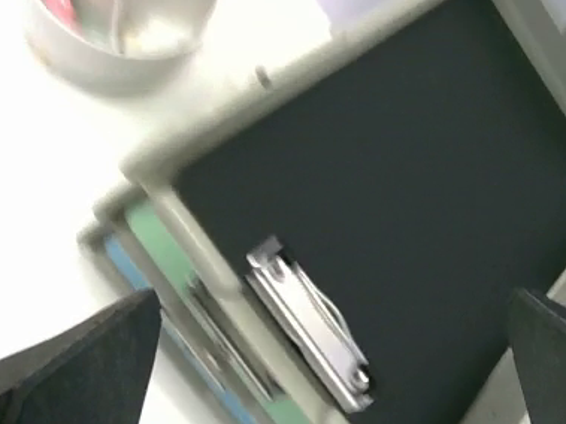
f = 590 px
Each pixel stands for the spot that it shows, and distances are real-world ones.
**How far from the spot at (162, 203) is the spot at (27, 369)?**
Approx. 20.0 cm

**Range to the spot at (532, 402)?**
Approx. 12.7 cm

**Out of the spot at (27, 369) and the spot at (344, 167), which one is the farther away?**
The spot at (344, 167)

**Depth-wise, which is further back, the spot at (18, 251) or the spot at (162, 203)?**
The spot at (18, 251)

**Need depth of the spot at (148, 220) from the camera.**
Approx. 38.2 cm

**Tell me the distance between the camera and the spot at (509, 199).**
Approx. 40.7 cm

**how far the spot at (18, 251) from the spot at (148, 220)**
Approx. 14.7 cm

